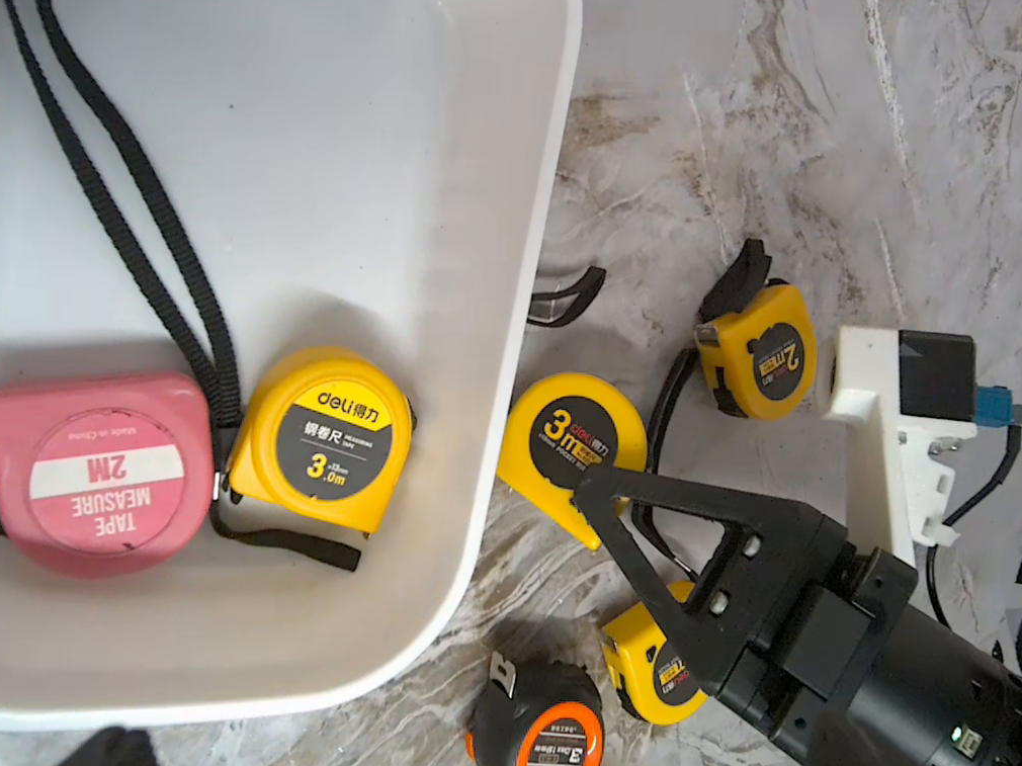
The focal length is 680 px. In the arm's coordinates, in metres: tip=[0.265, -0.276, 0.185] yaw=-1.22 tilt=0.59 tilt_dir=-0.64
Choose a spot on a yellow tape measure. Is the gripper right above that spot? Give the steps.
Yellow tape measure: pixel (319, 439)
Where the gripper would land: (264, 470)
Error right in the picture ≈ 0.018 m
Error up in the picture ≈ 0.007 m
Picture right, in the arm's axes = (cos(yaw), sin(yaw)) = (cos(-1.22), sin(-1.22)) = (0.344, -0.939)
Picture up, in the arm's axes = (-sin(yaw), cos(yaw)) = (0.939, 0.344)
Move = error right × picture right + error up × picture up = 0.018 × (0.344, -0.939) + 0.007 × (0.939, 0.344) = (0.013, -0.014) m
New position = tip + move = (0.265, -0.276) + (0.013, -0.014) = (0.278, -0.290) m
Distance to move = √(0.013² + (-0.014)²) = 0.019 m
Lined up (within 0.02 m)? 0.019 < 0.02, so yes
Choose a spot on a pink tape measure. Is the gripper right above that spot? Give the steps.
Pink tape measure: pixel (97, 465)
Where the gripper would land: (264, 470)
Error right in the picture ≈ -0.048 m
Error up in the picture ≈ 0.007 m
Picture right, in the arm's axes = (cos(yaw), sin(yaw)) = (cos(-1.22), sin(-1.22)) = (0.344, -0.939)
Picture up, in the arm's axes = (-sin(yaw), cos(yaw)) = (0.939, 0.344)
Move = error right × picture right + error up × picture up = -0.048 × (0.344, -0.939) + 0.007 × (0.939, 0.344) = (-0.010, 0.047) m
New position = tip + move = (0.265, -0.276) + (-0.010, 0.047) = (0.255, -0.229) m
Distance to move = √((-0.010)² + 0.047²) = 0.048 m
Lined up (within 0.02 m)? 0.048 ≥ 0.02, so no
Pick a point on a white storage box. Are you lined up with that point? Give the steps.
White storage box: pixel (197, 685)
Where the gripper would land: (264, 470)
Error right in the picture ≈ -0.026 m
Error up in the picture ≈ -0.051 m
Picture right, in the arm's axes = (cos(yaw), sin(yaw)) = (cos(-1.22), sin(-1.22)) = (0.344, -0.939)
Picture up, in the arm's axes = (-sin(yaw), cos(yaw)) = (0.939, 0.344)
Move = error right × picture right + error up × picture up = -0.026 × (0.344, -0.939) + (-0.051) × (0.939, 0.344) = (-0.057, 0.007) m
New position = tip + move = (0.265, -0.276) + (-0.057, 0.007) = (0.208, -0.269) m
Distance to move = √((-0.057)² + 0.007²) = 0.057 m
Lined up (within 0.02 m)? 0.057 ≥ 0.02, so no
